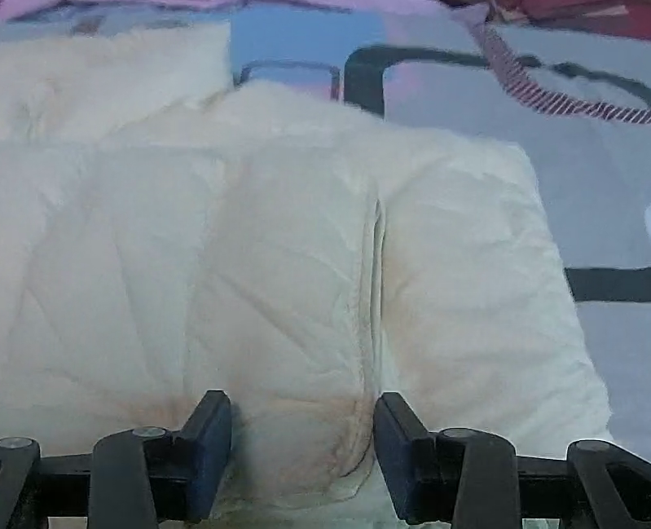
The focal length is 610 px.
Which has the larger distance to the camera, the spot at (273,360) or the spot at (18,28)?
Answer:
The spot at (18,28).
Say which is nearer to the lens: the spot at (32,425) or the spot at (398,379).
Answer:
The spot at (32,425).
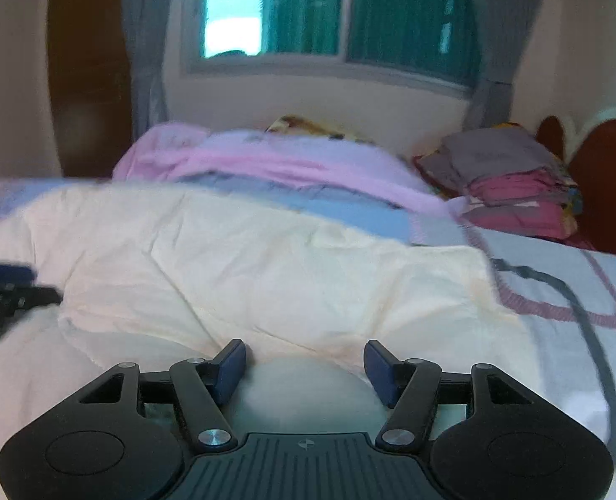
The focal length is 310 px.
Which has the larger distance to the camera, the spot at (414,29) or the spot at (505,293)?
Answer:
The spot at (414,29).
Say which is nearer to the lens: the spot at (191,278) or the spot at (85,53).
Answer:
The spot at (191,278).
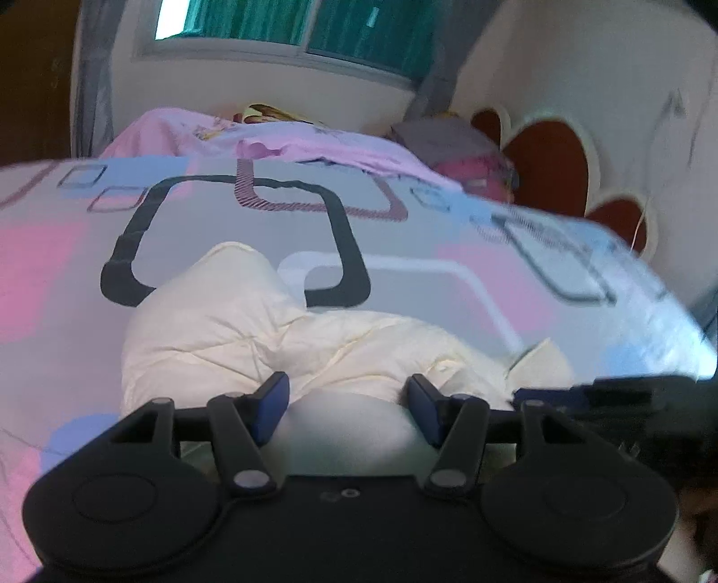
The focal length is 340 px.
Which has the larger distance to the camera, the spot at (609,147) or the spot at (361,24)?
Answer:
The spot at (361,24).
Say which is nearer to the lens: the spot at (110,417) or the spot at (127,112).
Answer:
The spot at (110,417).
